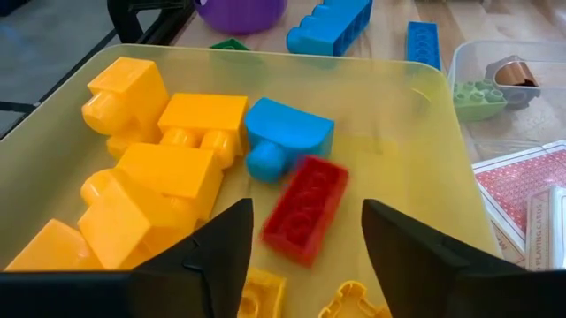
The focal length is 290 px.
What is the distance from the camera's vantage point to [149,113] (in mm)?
213

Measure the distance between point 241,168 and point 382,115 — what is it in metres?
0.12

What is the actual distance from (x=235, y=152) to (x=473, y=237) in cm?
16.0

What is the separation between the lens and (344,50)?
0.32m

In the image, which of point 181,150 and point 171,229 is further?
point 181,150

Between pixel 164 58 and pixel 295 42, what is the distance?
0.465ft

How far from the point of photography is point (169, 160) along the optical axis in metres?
0.19

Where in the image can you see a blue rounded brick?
[283, 137]

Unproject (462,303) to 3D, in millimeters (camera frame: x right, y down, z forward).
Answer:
(35, 28, 55)

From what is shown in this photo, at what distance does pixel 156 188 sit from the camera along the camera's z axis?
17.4 centimetres

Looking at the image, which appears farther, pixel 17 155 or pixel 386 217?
pixel 17 155

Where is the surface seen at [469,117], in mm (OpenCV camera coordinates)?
(161, -39, 247)

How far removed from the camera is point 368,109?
225 mm

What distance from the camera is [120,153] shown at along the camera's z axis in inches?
8.25

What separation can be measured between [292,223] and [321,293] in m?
0.04

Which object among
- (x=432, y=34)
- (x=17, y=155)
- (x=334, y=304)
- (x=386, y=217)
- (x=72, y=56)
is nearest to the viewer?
(x=386, y=217)

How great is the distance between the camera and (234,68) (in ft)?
0.72

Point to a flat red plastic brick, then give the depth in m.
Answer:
(304, 208), 0.175 m

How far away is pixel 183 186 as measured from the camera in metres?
0.18
